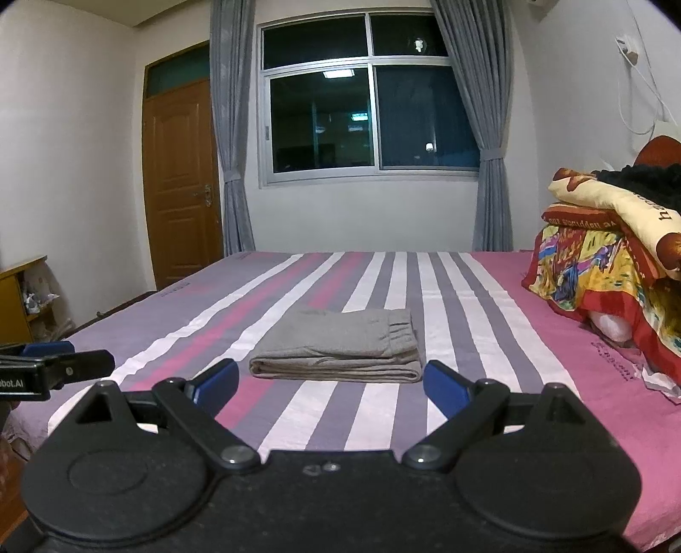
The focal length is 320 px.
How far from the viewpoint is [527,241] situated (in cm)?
201.1

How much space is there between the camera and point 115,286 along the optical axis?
7.163 ft

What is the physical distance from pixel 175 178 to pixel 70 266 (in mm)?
1129

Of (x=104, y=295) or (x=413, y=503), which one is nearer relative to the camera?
(x=413, y=503)

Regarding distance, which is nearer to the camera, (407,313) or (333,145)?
(407,313)

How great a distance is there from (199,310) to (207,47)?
248.4 cm

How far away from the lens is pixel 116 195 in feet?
6.946

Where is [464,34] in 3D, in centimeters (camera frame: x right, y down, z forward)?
(93.4, -186.6, 157.4)

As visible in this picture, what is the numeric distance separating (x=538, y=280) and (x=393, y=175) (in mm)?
1458

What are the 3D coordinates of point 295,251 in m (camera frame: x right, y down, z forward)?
(-0.305, -0.300, 2.333)

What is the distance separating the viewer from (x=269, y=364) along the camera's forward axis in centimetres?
52.4

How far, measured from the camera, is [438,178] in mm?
2046

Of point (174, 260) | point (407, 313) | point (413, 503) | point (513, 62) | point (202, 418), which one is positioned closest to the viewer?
point (413, 503)

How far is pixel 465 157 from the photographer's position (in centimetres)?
199.3

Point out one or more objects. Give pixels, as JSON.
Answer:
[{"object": "yellow cabinet", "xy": [16, 293]}]

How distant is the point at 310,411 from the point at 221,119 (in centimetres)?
223.5

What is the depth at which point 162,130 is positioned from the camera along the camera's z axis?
2.167m

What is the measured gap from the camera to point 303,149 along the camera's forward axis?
218.5 cm
